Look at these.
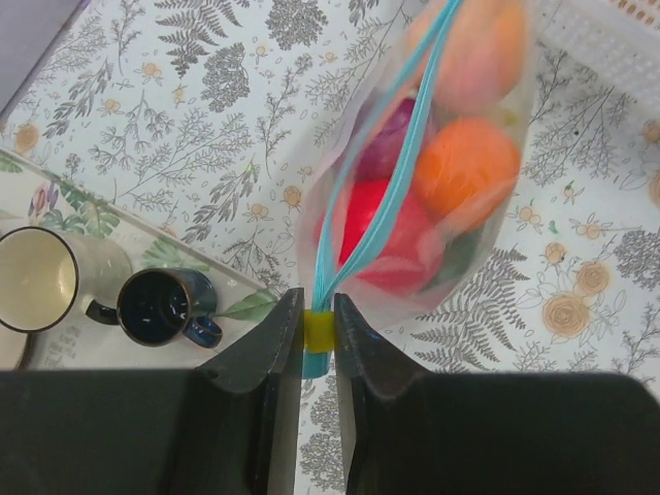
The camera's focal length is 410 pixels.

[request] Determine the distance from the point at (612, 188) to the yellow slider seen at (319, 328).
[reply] Best guess: 14.2 inches.
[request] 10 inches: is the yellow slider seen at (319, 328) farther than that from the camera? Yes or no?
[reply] no
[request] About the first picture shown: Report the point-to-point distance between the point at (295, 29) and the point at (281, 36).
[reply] 0.6 inches or so.
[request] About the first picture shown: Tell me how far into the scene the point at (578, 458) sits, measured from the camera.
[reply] Around 1.1 inches.
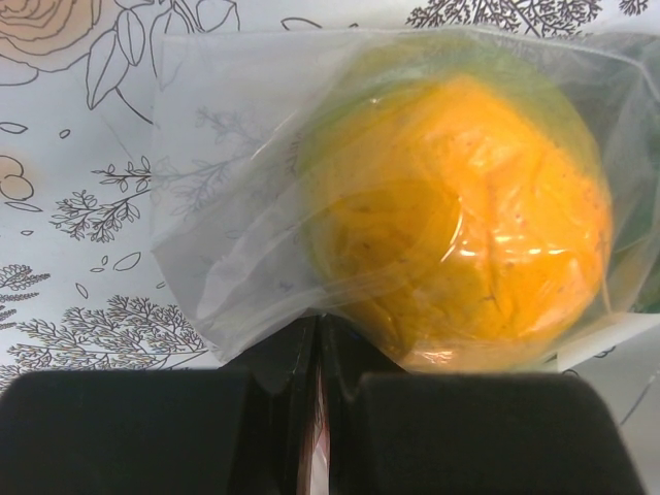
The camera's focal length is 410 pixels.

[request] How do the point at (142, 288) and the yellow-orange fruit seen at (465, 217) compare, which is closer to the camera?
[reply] Closer: the yellow-orange fruit seen at (465, 217)
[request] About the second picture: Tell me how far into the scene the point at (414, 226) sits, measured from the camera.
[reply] Close to 3.5 inches.
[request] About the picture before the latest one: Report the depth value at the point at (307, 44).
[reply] It's roughly 16.0 inches from the lens.
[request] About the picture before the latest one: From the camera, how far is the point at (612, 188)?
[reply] Looks like 14.3 inches.
